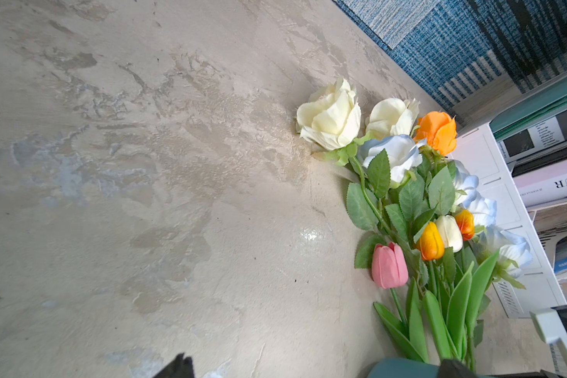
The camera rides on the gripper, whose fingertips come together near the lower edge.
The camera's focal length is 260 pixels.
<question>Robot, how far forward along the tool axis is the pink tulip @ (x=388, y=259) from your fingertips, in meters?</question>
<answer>~0.159 m</answer>
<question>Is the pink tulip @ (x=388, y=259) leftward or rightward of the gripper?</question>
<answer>right</answer>
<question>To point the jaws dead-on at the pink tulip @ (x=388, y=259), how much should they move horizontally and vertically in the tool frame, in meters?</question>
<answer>right by 0.072 m, then down by 0.061 m</answer>
